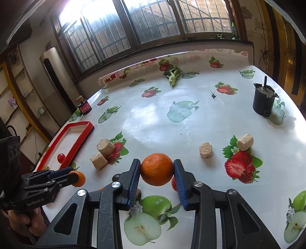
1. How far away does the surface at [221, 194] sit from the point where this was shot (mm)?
From where the picture was taken, the surface at [221, 194] is about 65 millimetres away.
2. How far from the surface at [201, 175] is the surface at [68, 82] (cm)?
A string stretched from the surface at [68, 82] to the surface at [201, 175] would measure 226.1 centimetres.
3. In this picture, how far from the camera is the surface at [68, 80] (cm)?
The z-distance from the camera to the surface at [68, 80] is 148.4 centimetres.
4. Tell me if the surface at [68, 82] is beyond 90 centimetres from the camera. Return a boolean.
true
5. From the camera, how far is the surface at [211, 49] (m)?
The distance between the lens and the surface at [211, 49] is 0.429 metres.
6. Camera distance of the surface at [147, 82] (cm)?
The surface at [147, 82] lies at roughly 51.6 centimetres from the camera.
